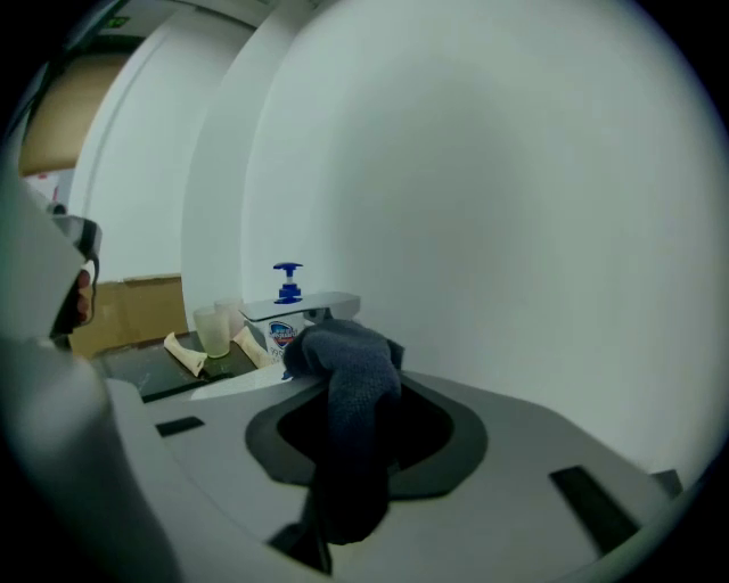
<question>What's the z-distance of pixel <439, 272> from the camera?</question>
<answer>approximately 16.0 centimeters</answer>
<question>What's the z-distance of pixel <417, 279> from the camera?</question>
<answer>approximately 17.5 centimeters</answer>
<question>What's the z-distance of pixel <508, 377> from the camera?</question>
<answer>approximately 12.5 centimeters</answer>
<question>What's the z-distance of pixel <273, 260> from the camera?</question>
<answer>approximately 36.5 centimeters</answer>
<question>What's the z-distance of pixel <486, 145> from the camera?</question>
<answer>approximately 11.3 centimeters</answer>
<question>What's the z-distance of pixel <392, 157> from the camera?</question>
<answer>approximately 17.4 centimeters</answer>
